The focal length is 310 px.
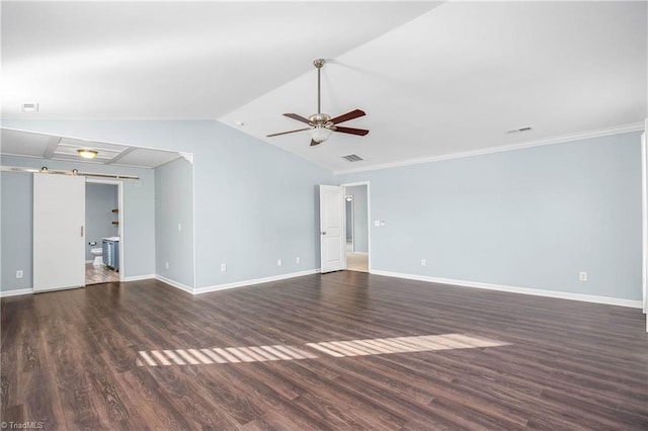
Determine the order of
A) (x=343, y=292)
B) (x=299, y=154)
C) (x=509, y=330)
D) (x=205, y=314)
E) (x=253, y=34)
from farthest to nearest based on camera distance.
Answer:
1. (x=299, y=154)
2. (x=343, y=292)
3. (x=205, y=314)
4. (x=509, y=330)
5. (x=253, y=34)

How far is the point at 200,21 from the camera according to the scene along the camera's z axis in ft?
7.55

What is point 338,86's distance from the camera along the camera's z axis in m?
4.04

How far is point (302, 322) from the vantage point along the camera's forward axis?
3.87 m

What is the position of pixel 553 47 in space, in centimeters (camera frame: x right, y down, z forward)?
(218, -160, 292)

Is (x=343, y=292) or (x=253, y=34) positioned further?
(x=343, y=292)

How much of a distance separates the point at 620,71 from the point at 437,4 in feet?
7.19

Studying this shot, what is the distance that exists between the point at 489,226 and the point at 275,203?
13.8 ft

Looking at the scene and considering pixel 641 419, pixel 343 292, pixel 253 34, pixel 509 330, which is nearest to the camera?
pixel 641 419

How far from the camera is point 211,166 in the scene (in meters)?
5.62

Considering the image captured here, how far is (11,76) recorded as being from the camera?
262 centimetres

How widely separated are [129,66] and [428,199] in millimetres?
5398

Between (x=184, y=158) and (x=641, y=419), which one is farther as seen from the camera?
(x=184, y=158)

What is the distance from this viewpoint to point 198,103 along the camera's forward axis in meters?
4.42

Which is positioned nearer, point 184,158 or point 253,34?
point 253,34

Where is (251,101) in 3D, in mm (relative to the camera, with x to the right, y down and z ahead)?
(-1107, -1742, 4695)

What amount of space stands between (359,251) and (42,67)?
391 inches

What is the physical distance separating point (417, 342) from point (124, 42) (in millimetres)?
3754

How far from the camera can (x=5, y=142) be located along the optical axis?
452 centimetres

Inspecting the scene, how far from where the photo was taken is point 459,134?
5.09 metres

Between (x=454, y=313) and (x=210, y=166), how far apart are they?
15.3 ft

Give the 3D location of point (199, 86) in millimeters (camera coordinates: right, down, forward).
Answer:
(-1507, -1568, 3729)

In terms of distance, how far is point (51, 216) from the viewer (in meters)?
5.76
